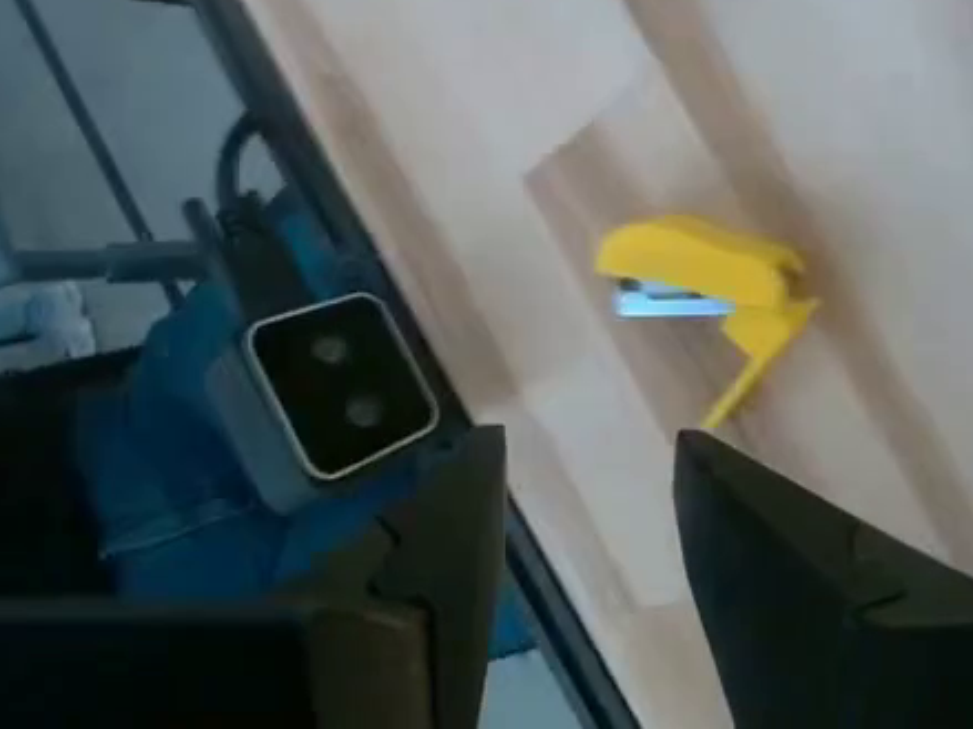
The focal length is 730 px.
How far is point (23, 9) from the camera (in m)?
1.540
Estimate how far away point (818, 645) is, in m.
0.063
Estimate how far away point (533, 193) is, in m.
0.177
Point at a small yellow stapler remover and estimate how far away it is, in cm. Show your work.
Location: (692, 271)
Opposite edges: (659, 218), (768, 364)
Size in the image = sqrt((768 - 659)**2 + (364 - 218)**2) = 182 px
Actual size ~ 3.6 cm
Depth = focal length * actual size / size in the image = 730 * 3.6 / 182 = 14.4 cm
